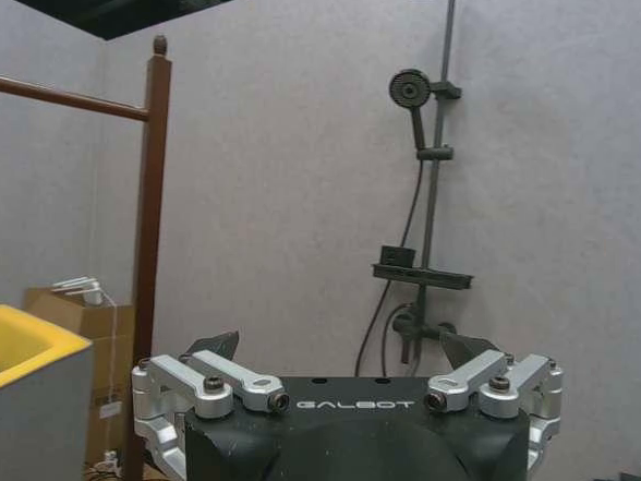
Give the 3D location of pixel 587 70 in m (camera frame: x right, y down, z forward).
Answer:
(0.692, -0.442, 1.102)

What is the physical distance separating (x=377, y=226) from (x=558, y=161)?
556mm

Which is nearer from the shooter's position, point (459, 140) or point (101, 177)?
point (459, 140)

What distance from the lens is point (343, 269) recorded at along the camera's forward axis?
1.491 metres

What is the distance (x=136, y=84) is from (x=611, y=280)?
223.5cm

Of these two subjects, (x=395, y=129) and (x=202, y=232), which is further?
(x=202, y=232)

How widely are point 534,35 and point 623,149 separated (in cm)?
39.7

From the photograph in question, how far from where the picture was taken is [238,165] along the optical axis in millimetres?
1800

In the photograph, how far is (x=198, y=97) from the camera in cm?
195.7

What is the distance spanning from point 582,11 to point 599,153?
0.380 metres

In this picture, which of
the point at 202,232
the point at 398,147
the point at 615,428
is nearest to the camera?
the point at 615,428

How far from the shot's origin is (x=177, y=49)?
6.756ft

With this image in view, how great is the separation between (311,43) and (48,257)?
1.596 meters

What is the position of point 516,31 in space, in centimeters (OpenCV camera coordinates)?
(55.4, -59.3, 120.2)

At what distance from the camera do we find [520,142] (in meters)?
1.186

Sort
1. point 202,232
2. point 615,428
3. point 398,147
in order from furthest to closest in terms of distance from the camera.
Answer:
point 202,232 > point 398,147 > point 615,428

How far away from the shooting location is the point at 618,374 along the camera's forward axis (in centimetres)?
104.0

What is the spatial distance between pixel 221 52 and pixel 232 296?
3.506 ft

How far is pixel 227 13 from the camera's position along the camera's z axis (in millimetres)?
1862

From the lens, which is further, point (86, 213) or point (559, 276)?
point (86, 213)

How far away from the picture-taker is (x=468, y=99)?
1.272 meters

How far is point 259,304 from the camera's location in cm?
170.0

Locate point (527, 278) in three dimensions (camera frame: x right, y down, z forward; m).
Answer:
(0.565, 0.105, 1.165)
